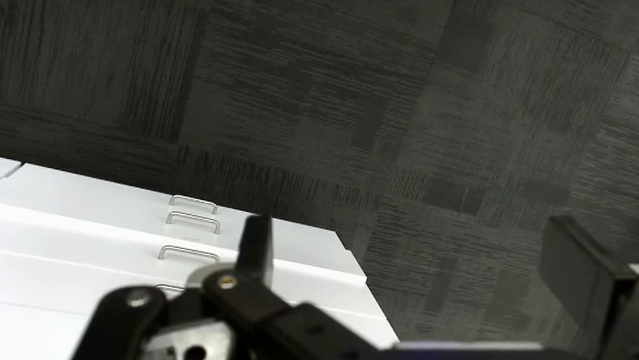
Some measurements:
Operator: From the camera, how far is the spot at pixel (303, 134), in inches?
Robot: About 57.4 in.
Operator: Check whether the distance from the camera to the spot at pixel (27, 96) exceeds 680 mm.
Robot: Yep.
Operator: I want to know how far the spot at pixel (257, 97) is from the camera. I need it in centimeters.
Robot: About 139.9 cm.
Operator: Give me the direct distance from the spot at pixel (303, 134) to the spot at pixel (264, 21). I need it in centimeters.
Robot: About 32.9 cm.
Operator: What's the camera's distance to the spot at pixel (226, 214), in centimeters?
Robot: About 126.4 cm.
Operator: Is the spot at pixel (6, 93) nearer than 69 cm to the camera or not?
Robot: Nope.
